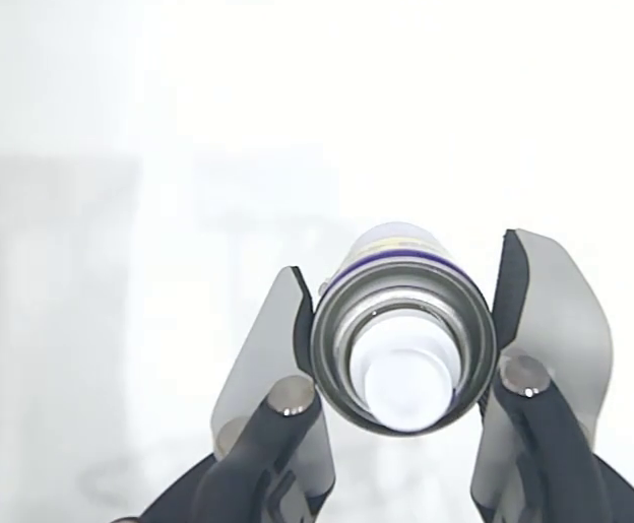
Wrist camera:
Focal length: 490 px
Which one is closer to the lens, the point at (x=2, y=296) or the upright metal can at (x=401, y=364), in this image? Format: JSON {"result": "upright metal can at (x=401, y=364)"}
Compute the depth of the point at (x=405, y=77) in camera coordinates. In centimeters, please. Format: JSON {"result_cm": 24.9}
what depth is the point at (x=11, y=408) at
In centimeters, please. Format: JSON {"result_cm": 26.4}
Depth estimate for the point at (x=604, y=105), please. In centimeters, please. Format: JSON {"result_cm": 24.2}
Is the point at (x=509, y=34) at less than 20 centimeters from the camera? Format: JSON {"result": false}
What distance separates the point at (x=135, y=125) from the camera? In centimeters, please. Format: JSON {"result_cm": 25.8}
